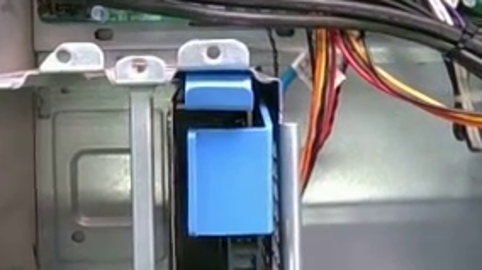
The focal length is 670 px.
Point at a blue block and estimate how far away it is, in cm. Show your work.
Position in the image: (231, 162)
Endpoints: (229, 129), (229, 235)
Apparent span = 235 - 129 = 106 px
True span ≈ 2.6 cm
Distance = focal length × true span / apparent span = 670 × 2.6 / 106 = 16.4 cm
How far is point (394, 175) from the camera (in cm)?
32.3
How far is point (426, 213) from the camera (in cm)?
32.4
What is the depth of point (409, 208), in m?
0.323
